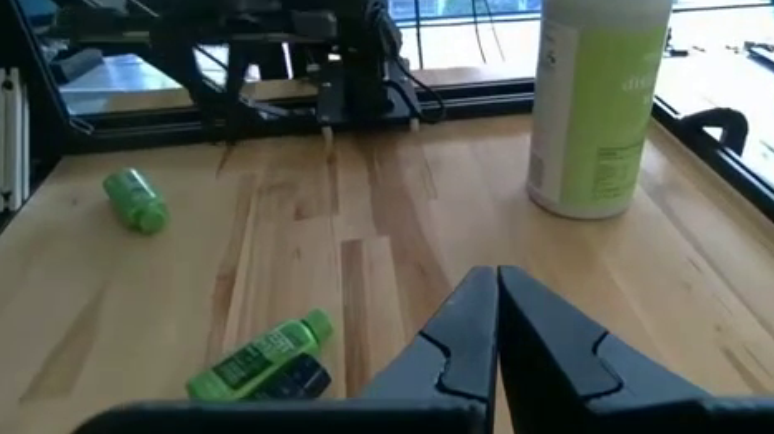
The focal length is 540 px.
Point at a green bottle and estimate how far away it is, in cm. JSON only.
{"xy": [140, 207], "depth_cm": 48.8}
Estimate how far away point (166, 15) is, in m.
0.388
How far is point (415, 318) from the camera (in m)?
0.407
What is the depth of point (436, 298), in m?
0.425
